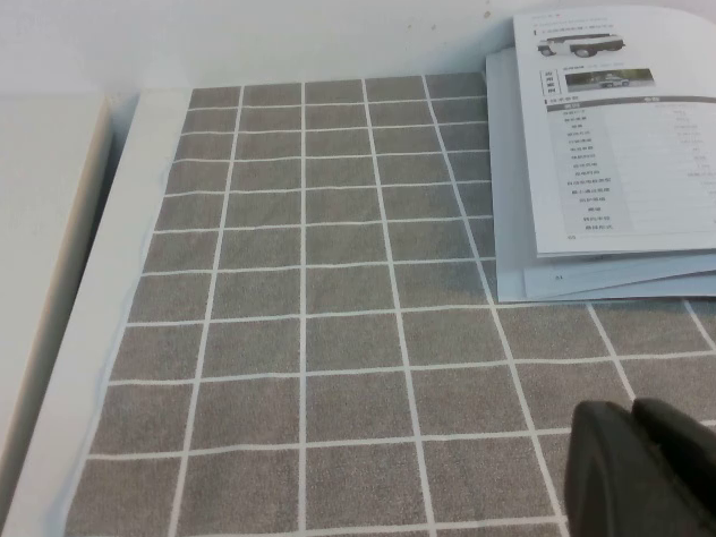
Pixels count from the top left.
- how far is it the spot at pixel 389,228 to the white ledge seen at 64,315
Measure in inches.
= 7.4
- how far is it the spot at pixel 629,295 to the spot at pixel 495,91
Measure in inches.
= 9.3
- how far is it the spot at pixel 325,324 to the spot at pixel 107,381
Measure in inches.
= 4.2
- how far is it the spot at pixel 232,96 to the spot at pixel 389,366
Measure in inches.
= 12.2
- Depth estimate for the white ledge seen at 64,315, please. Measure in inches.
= 14.8
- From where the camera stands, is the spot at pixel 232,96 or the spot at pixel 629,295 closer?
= spot at pixel 629,295
